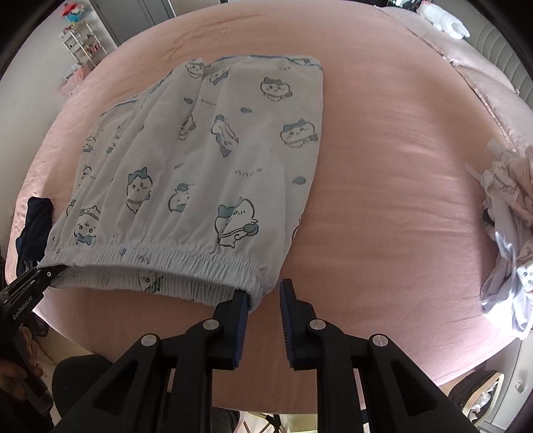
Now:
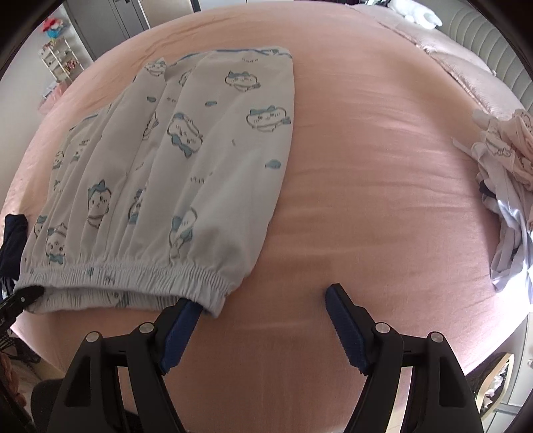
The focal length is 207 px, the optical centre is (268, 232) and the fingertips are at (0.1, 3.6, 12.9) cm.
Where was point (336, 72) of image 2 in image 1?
[364, 87]
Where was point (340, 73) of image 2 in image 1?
[367, 88]
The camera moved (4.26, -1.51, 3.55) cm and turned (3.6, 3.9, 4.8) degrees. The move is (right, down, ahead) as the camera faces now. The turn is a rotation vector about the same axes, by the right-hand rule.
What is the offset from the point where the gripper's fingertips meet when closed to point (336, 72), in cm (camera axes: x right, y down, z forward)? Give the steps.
In image 1: (364, 87)
Lens distortion: too large to triangulate
Depth ≈ 19.1 cm
Right of the camera ≈ 8.7 cm
Down from the camera ≈ -20.2 cm
Offset = (right, down, depth) - fingertips = (8.7, -20.2, 19.1) - (0.1, 3.6, 12.9) = (8.6, -23.8, 6.2) cm
Between the fingers? no
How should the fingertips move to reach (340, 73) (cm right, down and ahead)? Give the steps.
In image 1: (367, 88)
Lens distortion: too large to triangulate
Depth ≈ 19.0 cm
Right of the camera ≈ 9.1 cm
Down from the camera ≈ -20.1 cm
Offset = (right, down, depth) - fingertips = (9.1, -20.1, 19.0) - (0.1, 3.6, 12.9) = (9.0, -23.7, 6.1) cm
Between the fingers? no
